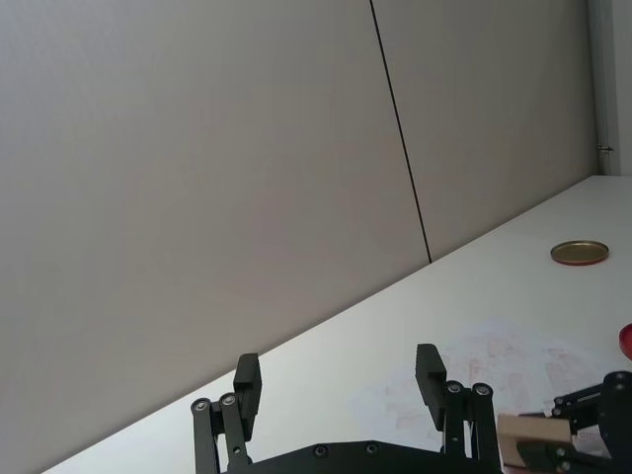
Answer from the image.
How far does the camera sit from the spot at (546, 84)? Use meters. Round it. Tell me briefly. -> I'd say 0.68 m.
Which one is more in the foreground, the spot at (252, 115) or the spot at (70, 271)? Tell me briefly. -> The spot at (70, 271).
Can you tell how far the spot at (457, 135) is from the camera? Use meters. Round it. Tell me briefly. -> The spot at (457, 135) sits about 0.59 m away.
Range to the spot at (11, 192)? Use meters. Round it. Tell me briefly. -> I'd say 0.35 m.
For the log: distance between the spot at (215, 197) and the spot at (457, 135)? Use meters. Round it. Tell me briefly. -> That's roughly 0.38 m.
